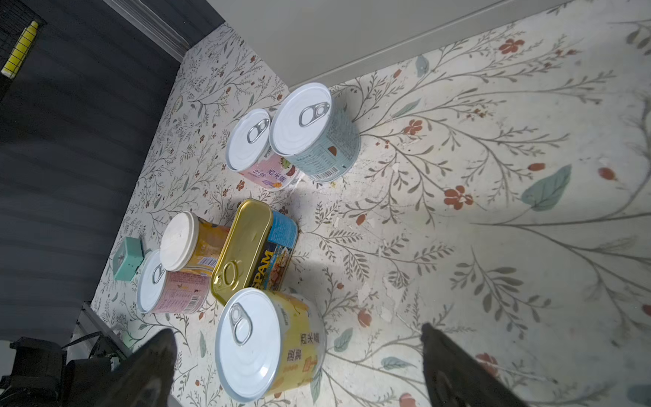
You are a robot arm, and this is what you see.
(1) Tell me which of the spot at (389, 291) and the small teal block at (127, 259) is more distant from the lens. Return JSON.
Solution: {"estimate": "small teal block at (127, 259)"}
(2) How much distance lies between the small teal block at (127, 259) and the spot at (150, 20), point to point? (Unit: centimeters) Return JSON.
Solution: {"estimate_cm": 65.0}
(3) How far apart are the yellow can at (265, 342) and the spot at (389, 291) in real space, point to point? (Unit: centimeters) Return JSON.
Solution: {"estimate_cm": 10.3}
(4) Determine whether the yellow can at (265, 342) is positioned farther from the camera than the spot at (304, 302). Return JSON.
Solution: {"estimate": false}
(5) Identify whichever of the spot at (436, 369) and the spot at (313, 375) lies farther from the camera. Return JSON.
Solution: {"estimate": "spot at (313, 375)"}
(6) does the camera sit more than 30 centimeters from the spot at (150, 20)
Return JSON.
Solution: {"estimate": true}
